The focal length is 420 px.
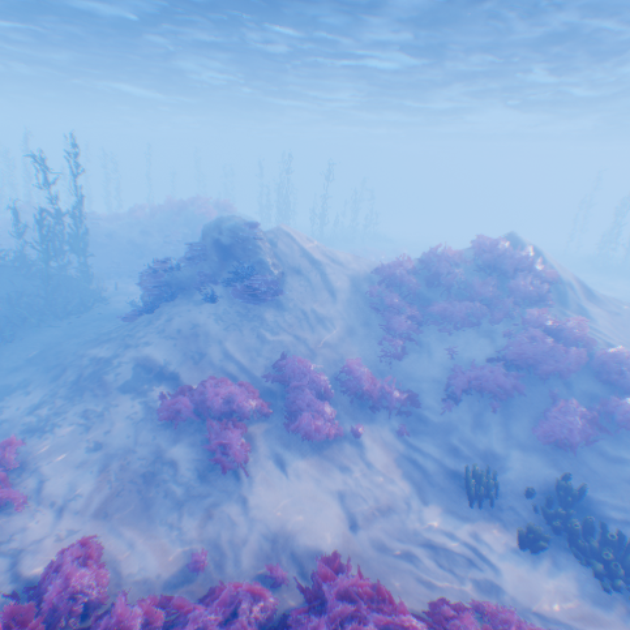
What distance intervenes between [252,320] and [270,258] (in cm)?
267

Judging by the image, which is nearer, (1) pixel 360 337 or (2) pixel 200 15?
(1) pixel 360 337

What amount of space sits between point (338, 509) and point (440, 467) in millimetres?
3483

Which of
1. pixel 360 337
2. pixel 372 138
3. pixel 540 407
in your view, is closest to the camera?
pixel 540 407

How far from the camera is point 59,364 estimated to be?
13928 millimetres

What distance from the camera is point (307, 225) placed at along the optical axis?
58632 mm

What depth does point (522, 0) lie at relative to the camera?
15.2 meters

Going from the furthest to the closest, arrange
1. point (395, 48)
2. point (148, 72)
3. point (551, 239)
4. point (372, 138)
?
point (372, 138), point (551, 239), point (148, 72), point (395, 48)

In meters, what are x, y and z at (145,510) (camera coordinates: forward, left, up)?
(8.40, 3.48, -4.02)

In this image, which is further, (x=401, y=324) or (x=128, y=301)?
(x=128, y=301)

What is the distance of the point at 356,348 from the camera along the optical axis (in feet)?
45.2

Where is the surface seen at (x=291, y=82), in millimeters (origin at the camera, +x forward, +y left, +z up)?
(30859, 1727, 16807)

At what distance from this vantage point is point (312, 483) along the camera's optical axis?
31.6 feet

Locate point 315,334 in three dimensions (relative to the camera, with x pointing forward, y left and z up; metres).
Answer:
(13.62, 0.01, -0.66)

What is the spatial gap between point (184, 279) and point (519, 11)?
16090mm

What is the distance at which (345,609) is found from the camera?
6.24 metres

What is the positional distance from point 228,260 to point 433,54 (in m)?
16.1

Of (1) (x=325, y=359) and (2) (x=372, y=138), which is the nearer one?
(1) (x=325, y=359)

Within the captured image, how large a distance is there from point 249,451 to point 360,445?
3.04 meters

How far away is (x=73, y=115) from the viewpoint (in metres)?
61.2

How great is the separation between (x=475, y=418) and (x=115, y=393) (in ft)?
33.9

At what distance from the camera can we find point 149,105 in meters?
46.2

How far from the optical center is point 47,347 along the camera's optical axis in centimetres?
1528
